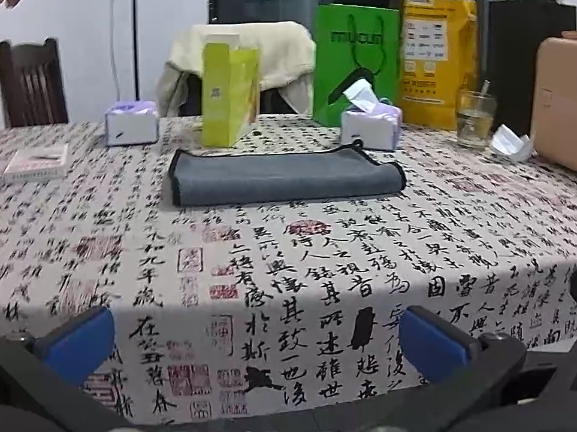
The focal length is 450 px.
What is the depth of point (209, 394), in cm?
36.2
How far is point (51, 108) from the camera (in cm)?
136.2
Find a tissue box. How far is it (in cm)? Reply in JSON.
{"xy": [132, 123], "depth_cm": 77.8}
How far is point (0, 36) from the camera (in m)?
1.016
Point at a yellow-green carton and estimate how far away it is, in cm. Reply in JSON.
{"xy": [231, 69], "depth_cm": 72.5}
